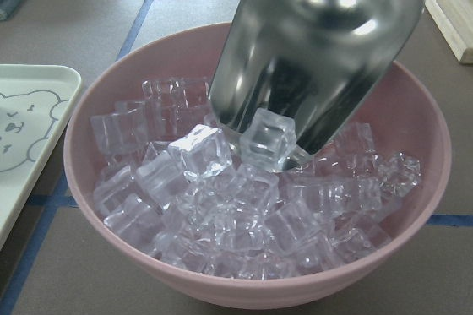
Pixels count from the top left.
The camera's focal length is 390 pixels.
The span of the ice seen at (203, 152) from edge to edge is 3 cm.
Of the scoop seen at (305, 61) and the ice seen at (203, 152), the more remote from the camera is the ice.
